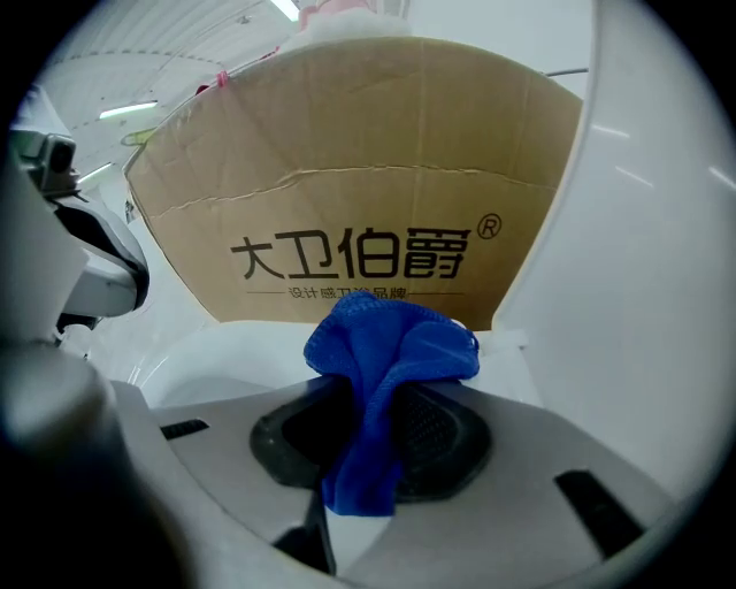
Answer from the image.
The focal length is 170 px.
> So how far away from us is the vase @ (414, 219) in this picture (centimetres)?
Not in this picture.
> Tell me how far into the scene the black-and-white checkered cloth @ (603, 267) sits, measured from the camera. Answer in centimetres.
No black-and-white checkered cloth in this image.
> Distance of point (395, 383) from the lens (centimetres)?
Roughly 8.9 centimeters.
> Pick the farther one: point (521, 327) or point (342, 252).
Point (342, 252).
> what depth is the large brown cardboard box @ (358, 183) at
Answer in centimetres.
Roughly 16.8 centimeters.
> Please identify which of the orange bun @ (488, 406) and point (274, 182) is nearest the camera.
Not in the image.
